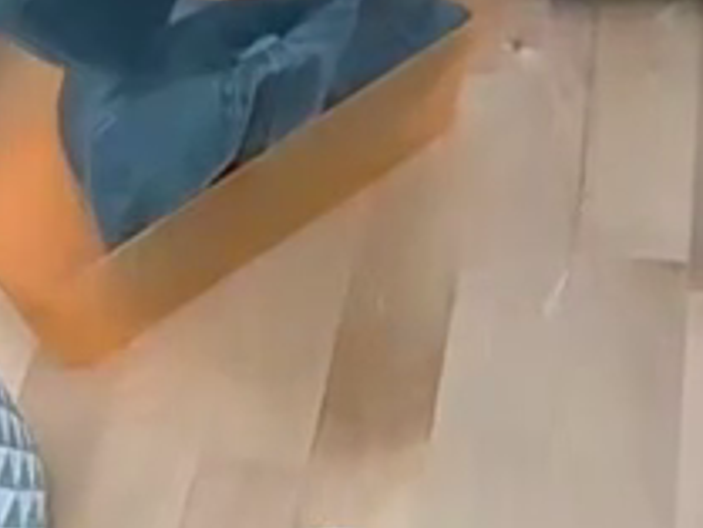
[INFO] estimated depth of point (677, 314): 51.1 cm
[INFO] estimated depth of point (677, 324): 50.8 cm
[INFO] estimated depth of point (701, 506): 45.6 cm
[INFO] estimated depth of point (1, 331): 52.6 cm
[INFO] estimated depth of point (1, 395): 40.4 cm
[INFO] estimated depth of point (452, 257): 53.8 cm
